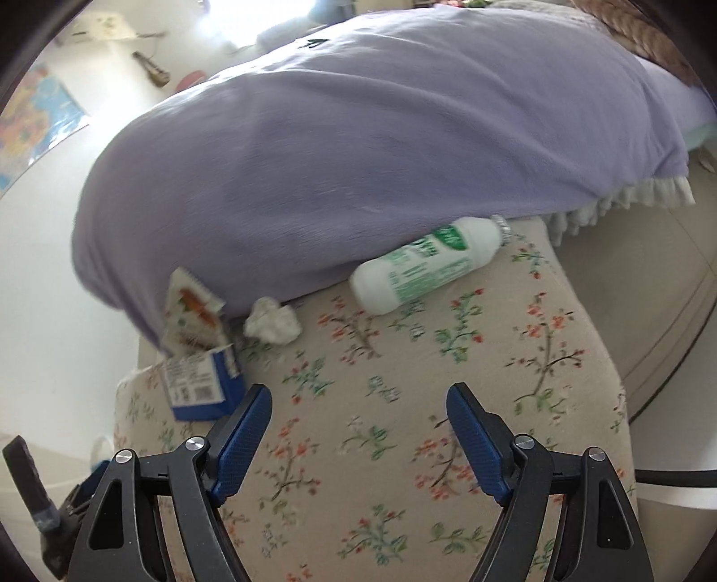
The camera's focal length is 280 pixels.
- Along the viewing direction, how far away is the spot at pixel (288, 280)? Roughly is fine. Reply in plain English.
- The spot at pixel (288, 280) has a depth from the camera of 205 mm.
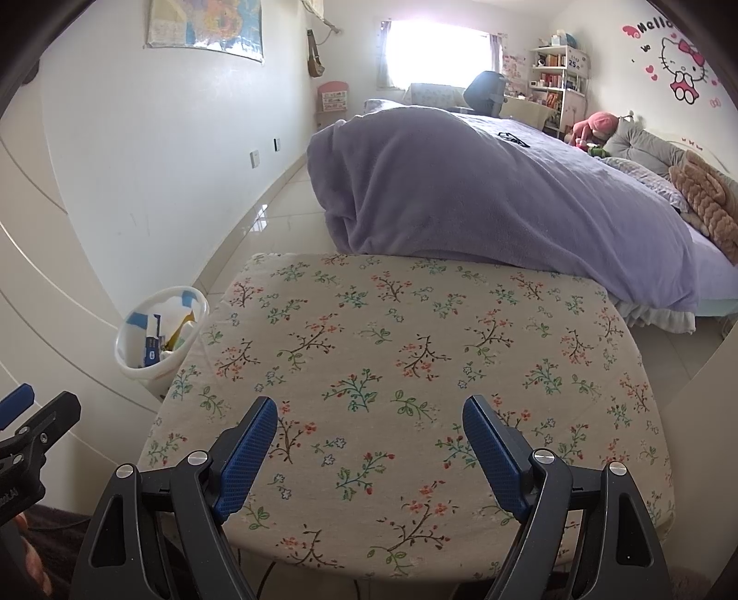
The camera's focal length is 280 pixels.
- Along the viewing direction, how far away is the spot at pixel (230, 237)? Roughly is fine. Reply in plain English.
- The spot at pixel (230, 237) has a depth from the camera of 1051 mm.
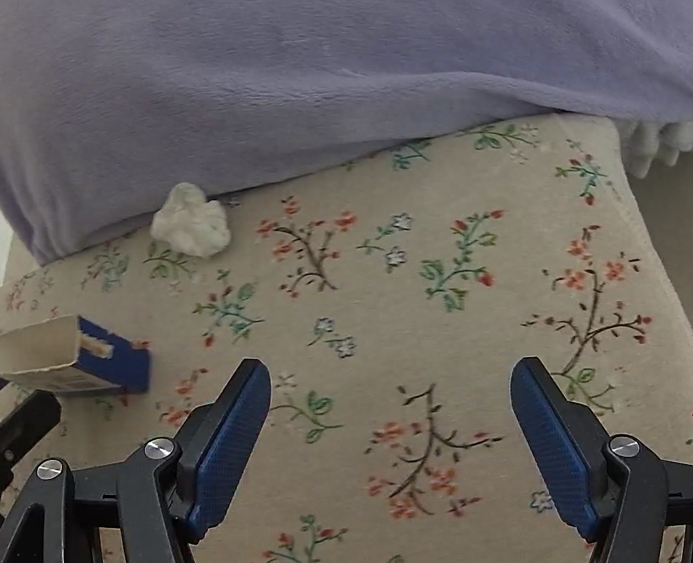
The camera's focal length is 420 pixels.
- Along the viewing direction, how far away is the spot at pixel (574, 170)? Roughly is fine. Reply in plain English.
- The spot at pixel (574, 170) has a depth from the camera of 181 mm.
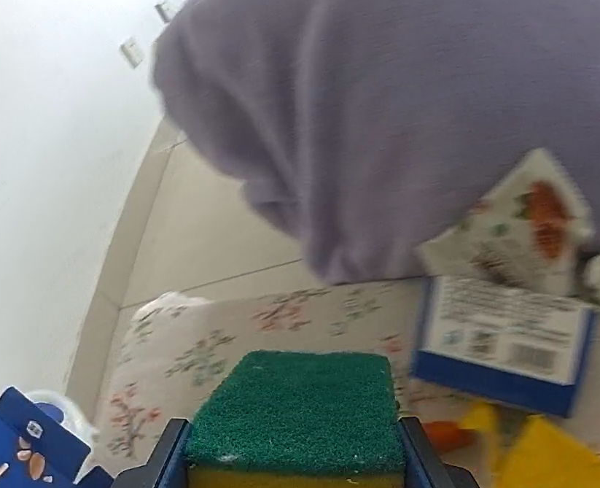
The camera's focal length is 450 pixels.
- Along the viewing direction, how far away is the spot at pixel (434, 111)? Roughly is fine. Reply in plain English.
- The spot at pixel (434, 111) has a depth from the camera of 224 mm.
